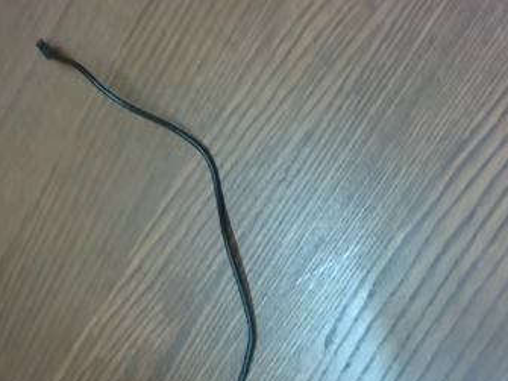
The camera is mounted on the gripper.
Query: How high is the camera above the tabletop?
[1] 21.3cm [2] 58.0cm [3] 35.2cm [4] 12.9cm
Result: 3
